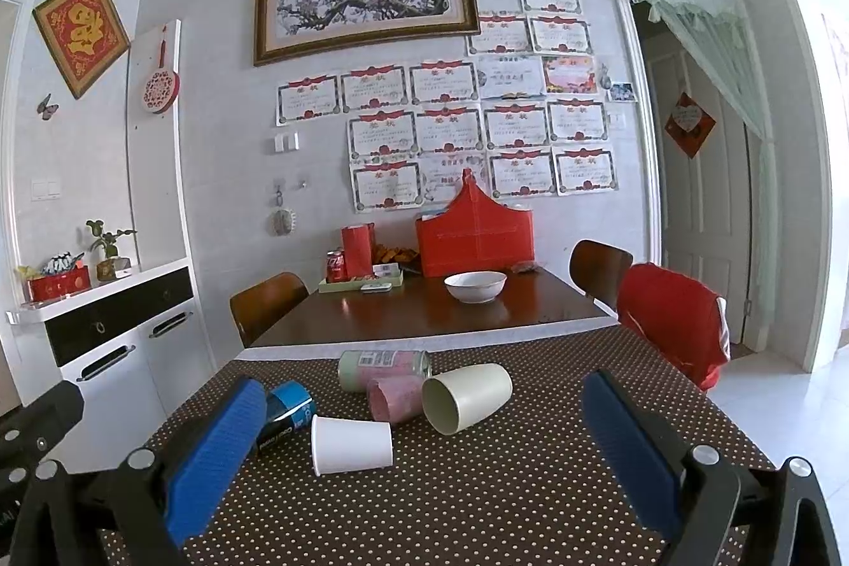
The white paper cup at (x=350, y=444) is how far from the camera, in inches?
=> Roughly 15.2 inches
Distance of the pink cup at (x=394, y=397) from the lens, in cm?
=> Roughly 48.5 centimetres
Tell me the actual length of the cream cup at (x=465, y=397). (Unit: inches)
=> Roughly 4.8 inches
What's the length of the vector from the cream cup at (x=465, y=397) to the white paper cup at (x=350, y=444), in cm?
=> Roughly 14.6 centimetres
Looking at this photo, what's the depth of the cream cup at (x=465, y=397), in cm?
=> Roughly 44.8 centimetres
